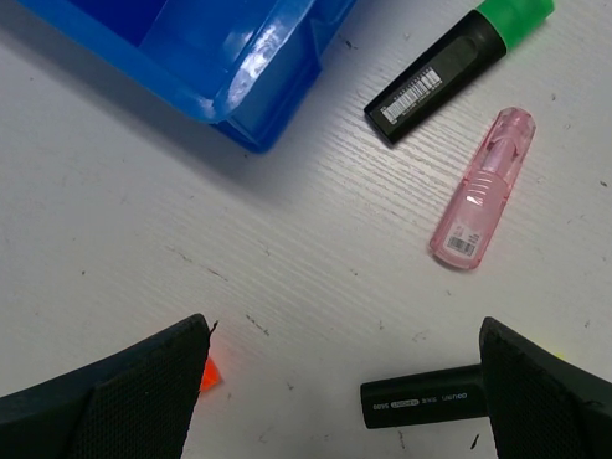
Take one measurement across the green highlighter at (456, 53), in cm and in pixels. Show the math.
Real size ≈ 2.5 cm
Endpoints: (443, 36), (475, 76)
Size in pixels = sqrt((475 - 443)^2 + (76 - 36)^2) = 51 px
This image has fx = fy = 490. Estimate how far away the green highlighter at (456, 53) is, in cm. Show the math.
Depth = focal length * real size / size in pixels = 490 * 2.5 / 51 = 24.0 cm
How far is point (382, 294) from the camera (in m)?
0.26
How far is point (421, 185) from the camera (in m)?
0.25
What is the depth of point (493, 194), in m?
0.24
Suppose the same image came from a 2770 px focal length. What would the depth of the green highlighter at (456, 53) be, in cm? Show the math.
Depth = focal length * real size / size in pixels = 2770 * 2.5 / 51 = 135.8 cm
